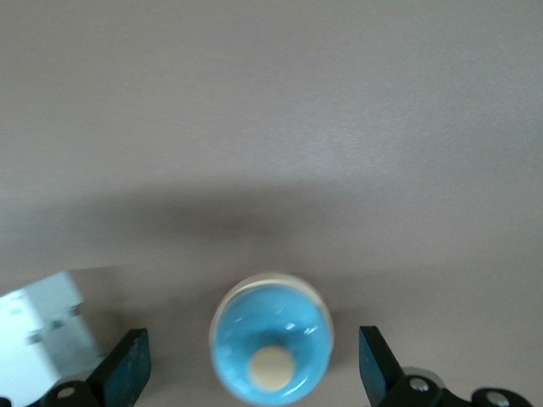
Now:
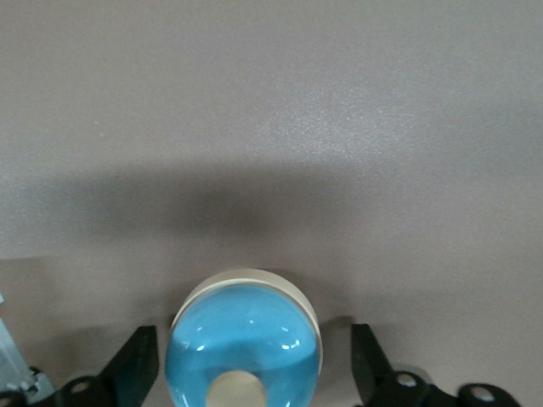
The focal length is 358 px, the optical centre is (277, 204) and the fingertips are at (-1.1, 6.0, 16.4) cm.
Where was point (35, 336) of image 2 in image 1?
[108, 328]
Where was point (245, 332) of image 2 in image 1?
[274, 320]
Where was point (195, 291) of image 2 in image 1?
[232, 291]
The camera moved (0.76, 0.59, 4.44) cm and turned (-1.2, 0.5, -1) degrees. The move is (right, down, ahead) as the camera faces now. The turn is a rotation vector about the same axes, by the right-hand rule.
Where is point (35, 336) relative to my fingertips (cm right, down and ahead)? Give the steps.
Match in image 1: (108, 328)
Lens distortion: small
Corrected for the turn = (108, 328) rotated by (1.2, -0.5, 1) degrees = (103, 317)
Disparity in x = 103 − 35 = 68 px
Pixels from centre = 103 − 277 = -174 px
Depth = (focal length × move right − pixels from centre × move ahead) ÷ disparity = (358 × 0.76 − (-174) × 4.44) ÷ 68 = (272.08 − (-772.56)) ÷ 68 = 1044.64 ÷ 68 = 15.4 cm
Right of the camera ≈ -10.6 cm
Down from the camera ≈ 5.7 cm
Offset = (right, down, depth) − fingertips = (-10.6, 5.7, 15.4) − (-1.1, 6.0, 16.4) = (-9.5, -0.3, -1.0) cm
If I closed now, would that point be between the fingertips? no
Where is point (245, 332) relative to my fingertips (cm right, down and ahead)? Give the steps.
Match in image 1: (274, 320)
Lens distortion: small
Corrected for the turn = (274, 320) rotated by (1.2, -0.5, 1) degrees = (269, 312)
Disparity in x = 269 − 245 = 24 px
Pixels from centre = 269 − 277 = -8 px
Depth = (focal length × move right − pixels from centre × move ahead) ÷ disparity = (358 × 0.76 − (-8) × 4.44) ÷ 24 = (272.08 − (-35.52)) ÷ 24 = 307.6 ÷ 24 = 12.8 cm
Right of the camera = (x − centre x) × depth ÷ focal length = (245 − 277) × 12.8 ÷ 358 = -1.1 cm
Down from the camera = (y − centre y) × depth ÷ focal length = (332 − 204) × 12.8 ÷ 358 = 4.6 cm
Offset = (right, down, depth) − fingertips = (-1.1, 4.6, 12.8) − (-1.1, 6.0, 16.4) = (0.0, -1.4, -3.6) cm
If I closed now, would that point be between the fingertips? maybe
